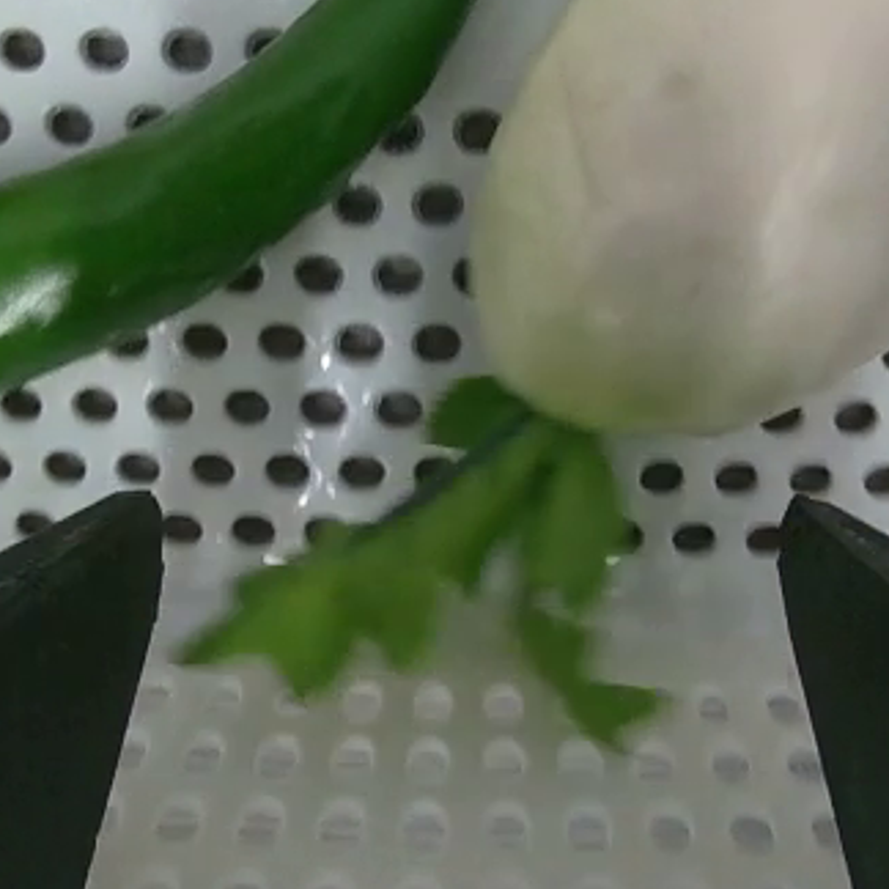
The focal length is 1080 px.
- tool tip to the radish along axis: 0.023 m.
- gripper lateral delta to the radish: Right: 0.045 m.
